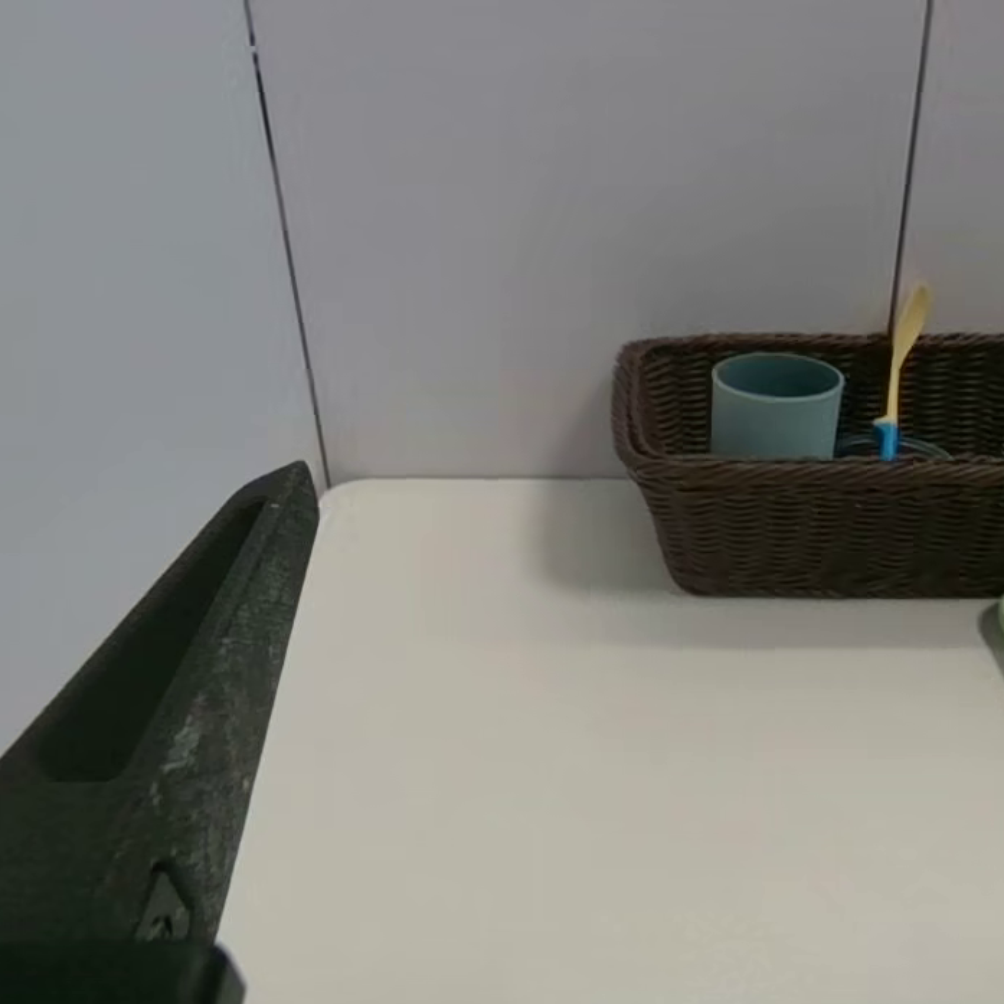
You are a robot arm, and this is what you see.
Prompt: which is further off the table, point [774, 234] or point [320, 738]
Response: point [774, 234]

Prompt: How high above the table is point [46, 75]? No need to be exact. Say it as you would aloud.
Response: twenty-nine centimetres

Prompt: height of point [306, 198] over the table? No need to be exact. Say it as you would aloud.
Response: twenty centimetres

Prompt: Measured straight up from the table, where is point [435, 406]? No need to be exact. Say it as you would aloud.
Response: five centimetres

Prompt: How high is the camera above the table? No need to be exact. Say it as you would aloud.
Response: thirty centimetres

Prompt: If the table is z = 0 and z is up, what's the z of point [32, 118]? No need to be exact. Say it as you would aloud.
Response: twenty-seven centimetres

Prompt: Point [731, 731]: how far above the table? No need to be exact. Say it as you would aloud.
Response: zero centimetres

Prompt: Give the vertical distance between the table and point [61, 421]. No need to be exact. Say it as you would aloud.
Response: fifteen centimetres

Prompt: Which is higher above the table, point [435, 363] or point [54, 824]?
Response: point [54, 824]

